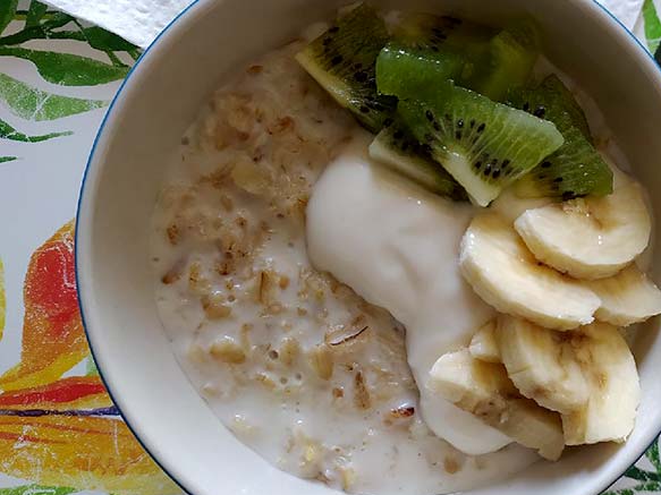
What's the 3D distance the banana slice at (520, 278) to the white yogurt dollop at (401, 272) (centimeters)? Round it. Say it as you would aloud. Three centimetres.
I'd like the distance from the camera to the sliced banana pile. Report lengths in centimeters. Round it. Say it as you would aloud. Thirty-two centimetres.
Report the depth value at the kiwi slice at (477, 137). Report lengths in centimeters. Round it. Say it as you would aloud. Thirty-three centimetres.
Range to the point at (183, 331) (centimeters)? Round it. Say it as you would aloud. Thirty-five centimetres.
